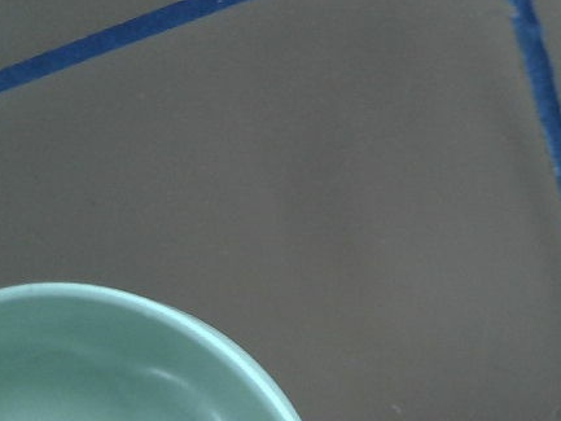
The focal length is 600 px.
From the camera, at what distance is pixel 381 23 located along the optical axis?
0.794ft

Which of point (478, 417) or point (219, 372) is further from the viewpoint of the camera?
point (478, 417)

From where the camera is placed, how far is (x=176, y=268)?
26.6cm

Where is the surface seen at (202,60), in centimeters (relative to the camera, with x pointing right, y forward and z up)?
(-3.3, 25.7, 6.4)

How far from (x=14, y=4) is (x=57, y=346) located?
16.5 cm

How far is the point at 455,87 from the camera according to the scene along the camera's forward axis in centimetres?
23.8

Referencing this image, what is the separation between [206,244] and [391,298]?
3.26 inches

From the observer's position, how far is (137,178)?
0.875 ft

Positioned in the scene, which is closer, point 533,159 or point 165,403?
point 165,403

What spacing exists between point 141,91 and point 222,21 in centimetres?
4.6

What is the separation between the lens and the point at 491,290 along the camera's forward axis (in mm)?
240

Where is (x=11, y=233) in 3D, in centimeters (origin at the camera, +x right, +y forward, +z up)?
(-12.6, 28.0, -1.1)

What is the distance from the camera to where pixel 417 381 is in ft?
0.813

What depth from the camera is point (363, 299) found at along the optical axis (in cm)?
25.0

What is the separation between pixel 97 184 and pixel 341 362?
0.133 m

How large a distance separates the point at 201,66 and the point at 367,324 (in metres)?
0.130

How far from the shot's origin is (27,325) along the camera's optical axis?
0.626 feet

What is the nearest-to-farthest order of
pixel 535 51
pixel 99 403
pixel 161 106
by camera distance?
pixel 99 403, pixel 535 51, pixel 161 106

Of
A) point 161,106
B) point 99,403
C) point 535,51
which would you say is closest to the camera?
point 99,403

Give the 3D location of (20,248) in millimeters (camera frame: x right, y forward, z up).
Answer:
(-122, 280, -18)

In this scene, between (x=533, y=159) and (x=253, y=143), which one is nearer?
(x=533, y=159)

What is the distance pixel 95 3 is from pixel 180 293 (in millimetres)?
133

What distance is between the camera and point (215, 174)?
0.851ft
